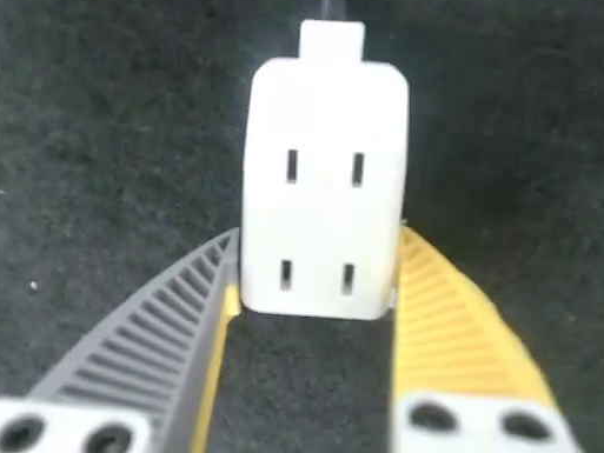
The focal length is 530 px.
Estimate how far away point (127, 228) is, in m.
0.126
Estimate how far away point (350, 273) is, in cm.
10.6
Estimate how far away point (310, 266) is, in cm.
10.7
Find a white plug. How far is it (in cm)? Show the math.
Location: (327, 111)
Opposite edges: (316, 315), (332, 21)
Apparent size = √((332 − 316)² + (315 − 21)²) = 294 px
True size ≈ 5.8 cm
Depth = focal length × true size / apparent size = 530 × 5.8 / 294 = 10.5 cm
